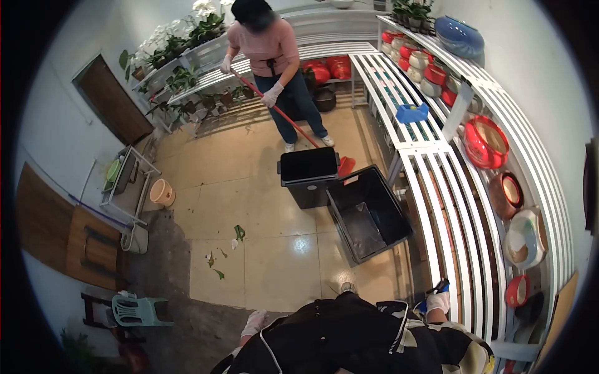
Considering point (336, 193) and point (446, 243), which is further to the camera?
point (336, 193)

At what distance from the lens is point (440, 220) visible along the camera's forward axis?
0.649m

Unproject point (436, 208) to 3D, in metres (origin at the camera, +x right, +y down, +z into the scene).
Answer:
(0.563, 0.092, 0.681)

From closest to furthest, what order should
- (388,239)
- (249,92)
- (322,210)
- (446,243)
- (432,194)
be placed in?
(446,243), (432,194), (388,239), (322,210), (249,92)

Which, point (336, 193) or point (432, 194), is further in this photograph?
point (336, 193)

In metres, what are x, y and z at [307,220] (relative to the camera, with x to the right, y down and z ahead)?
(0.008, 0.260, 1.465)

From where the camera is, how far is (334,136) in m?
1.773

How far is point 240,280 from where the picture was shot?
4.244 feet

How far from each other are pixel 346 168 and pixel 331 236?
0.556 meters

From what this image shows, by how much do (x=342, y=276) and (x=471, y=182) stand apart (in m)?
1.008

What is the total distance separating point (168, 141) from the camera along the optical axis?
225.4 cm

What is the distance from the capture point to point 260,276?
129.4 centimetres

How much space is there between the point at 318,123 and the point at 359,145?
429mm

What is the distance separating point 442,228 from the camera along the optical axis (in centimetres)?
63.0

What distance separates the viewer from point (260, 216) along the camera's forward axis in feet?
5.070

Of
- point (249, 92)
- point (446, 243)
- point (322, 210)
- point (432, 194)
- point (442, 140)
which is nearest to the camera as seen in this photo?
point (446, 243)

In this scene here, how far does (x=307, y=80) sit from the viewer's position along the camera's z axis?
1.664m

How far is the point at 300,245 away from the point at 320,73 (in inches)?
65.90

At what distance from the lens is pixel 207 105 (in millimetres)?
1809

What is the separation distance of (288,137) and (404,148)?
1.086 m

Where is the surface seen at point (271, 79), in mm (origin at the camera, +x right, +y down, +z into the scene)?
(-257, -788, 1226)

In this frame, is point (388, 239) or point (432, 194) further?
point (388, 239)

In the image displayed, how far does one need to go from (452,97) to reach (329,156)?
34.93 inches
